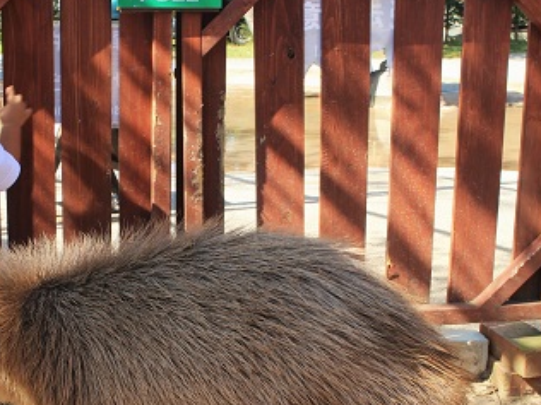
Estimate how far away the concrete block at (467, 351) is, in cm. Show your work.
Opposite edges: (449, 326), (482, 378)
Actual span ≈ 27.6 cm
Span in the image = √((482 − 449)² + (378 − 326)²) = 62 px
Focal length ≈ 960 px
Depth = focal length × actual span / span in the image = 960 × 27.6 / 62 = 427.4 cm
